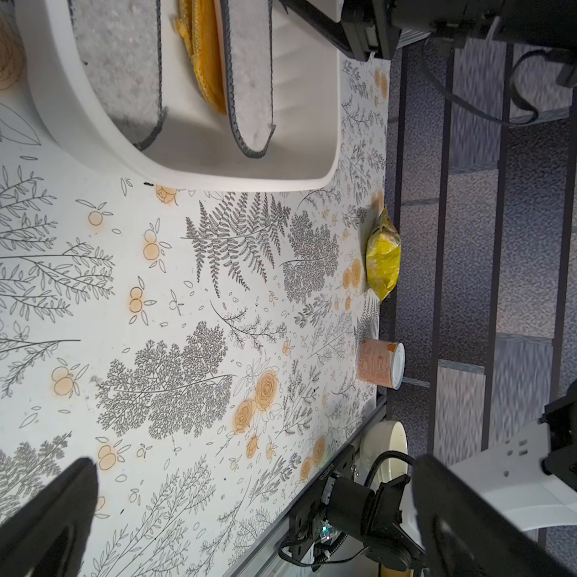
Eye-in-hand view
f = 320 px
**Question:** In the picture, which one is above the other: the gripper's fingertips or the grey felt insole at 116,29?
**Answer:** the grey felt insole at 116,29

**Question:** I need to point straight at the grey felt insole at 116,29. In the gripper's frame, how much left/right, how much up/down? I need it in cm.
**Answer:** left: 7.1 cm / up: 12.4 cm

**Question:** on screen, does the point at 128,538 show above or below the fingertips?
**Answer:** below

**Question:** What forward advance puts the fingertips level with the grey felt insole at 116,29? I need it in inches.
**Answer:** ~5.8 in

